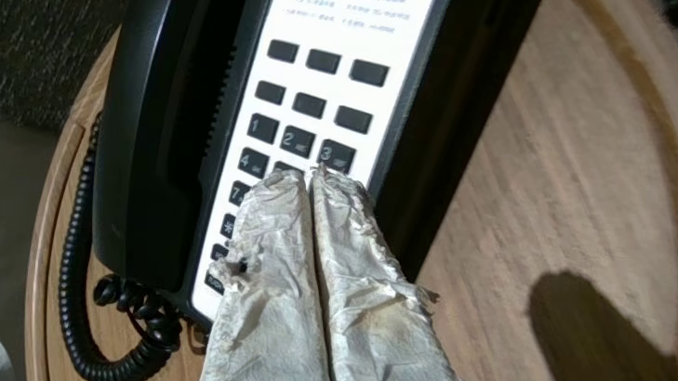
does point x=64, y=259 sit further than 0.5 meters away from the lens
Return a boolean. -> false
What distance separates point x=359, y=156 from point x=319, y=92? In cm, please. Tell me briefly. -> The distance of point x=359, y=156 from point x=319, y=92 is about 3.3 centimeters.
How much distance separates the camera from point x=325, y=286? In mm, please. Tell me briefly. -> The estimated depth of point x=325, y=286 from the camera is 93 millimeters.
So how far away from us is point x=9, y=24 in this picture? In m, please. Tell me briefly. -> The depth of point x=9, y=24 is 0.492 meters.
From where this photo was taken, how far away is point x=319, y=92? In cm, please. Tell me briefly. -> The distance between the lens and point x=319, y=92 is 23.5 centimeters.
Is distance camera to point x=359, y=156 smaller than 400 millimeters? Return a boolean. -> true
